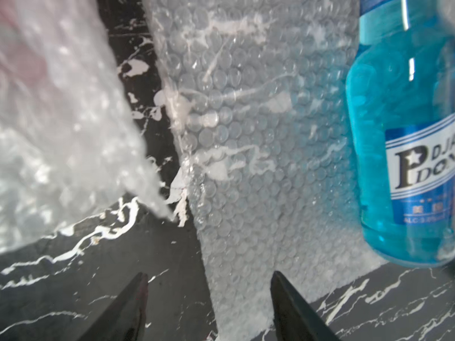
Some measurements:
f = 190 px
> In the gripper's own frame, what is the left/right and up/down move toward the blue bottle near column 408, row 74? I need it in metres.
0.107 metres right / 0.086 metres up
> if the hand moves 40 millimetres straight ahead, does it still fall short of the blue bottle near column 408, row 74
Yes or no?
yes
